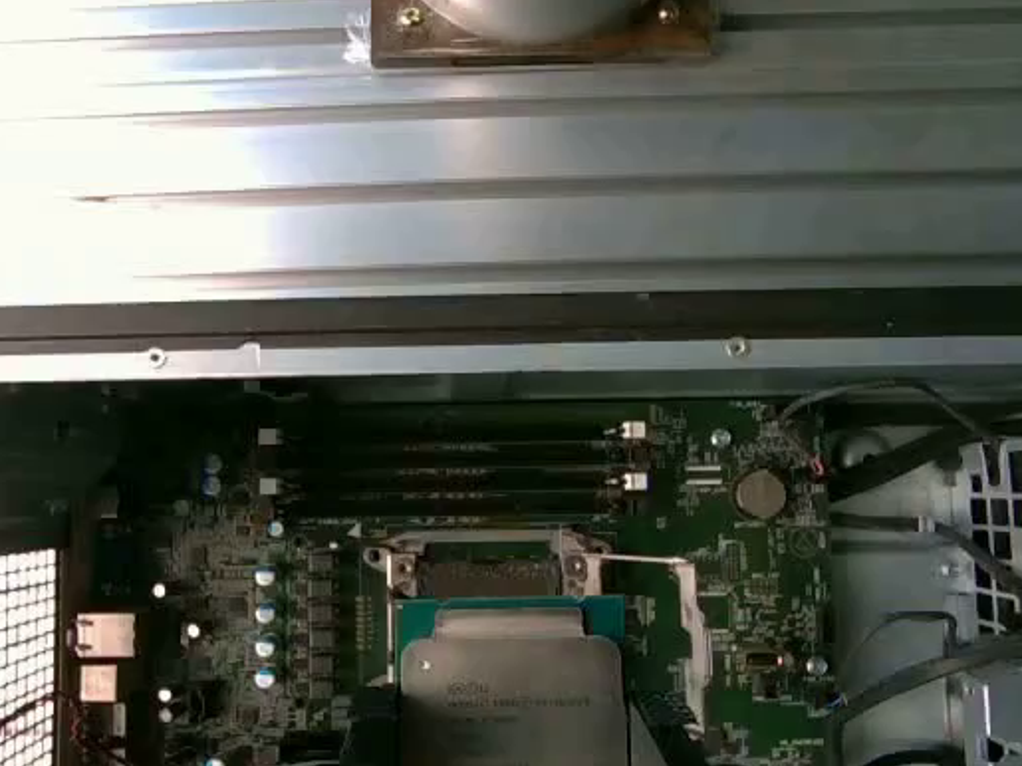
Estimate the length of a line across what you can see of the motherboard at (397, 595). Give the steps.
True span ≈ 30.1 cm
Edges: (99, 591), (829, 602)
Span in the image = sqrt((829 - 99)^2 + (602 - 591)^2) = 730 px
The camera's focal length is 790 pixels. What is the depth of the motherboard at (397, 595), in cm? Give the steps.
Depth = focal length * true span / span in the image = 790 * 30.1 / 730 = 32.6 cm
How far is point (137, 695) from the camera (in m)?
0.315
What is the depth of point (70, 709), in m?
0.300
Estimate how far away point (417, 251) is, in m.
0.347
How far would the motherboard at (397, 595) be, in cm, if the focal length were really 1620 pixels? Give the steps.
Depth = focal length * true span / span in the image = 1620 * 30.1 / 730 = 66.8 cm
